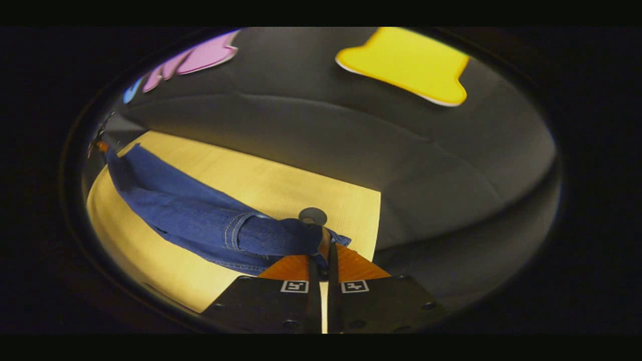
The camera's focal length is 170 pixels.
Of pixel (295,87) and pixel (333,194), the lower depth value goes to pixel (295,87).
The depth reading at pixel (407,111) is 13.9 centimeters.
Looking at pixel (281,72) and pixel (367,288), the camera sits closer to pixel (367,288).
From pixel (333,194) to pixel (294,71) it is 24.9 centimeters.
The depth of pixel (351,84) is 12.8 centimeters.
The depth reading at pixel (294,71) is 12.3 centimeters.
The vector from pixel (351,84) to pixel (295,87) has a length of 6.2 centimeters.
